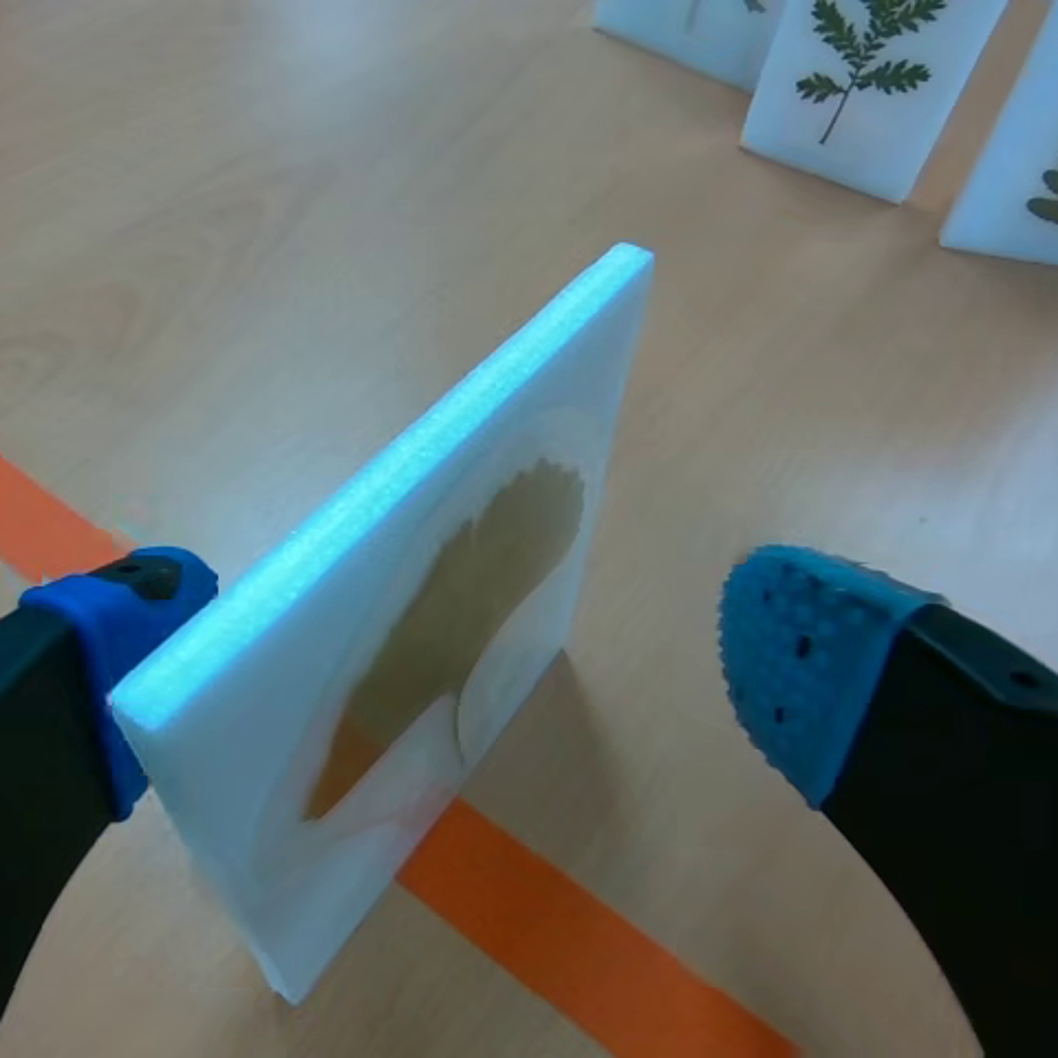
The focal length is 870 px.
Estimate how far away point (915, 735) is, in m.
0.088
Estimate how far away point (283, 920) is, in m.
0.117
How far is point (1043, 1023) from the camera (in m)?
0.076
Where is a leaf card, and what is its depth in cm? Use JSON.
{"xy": [466, 629], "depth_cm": 12.1}
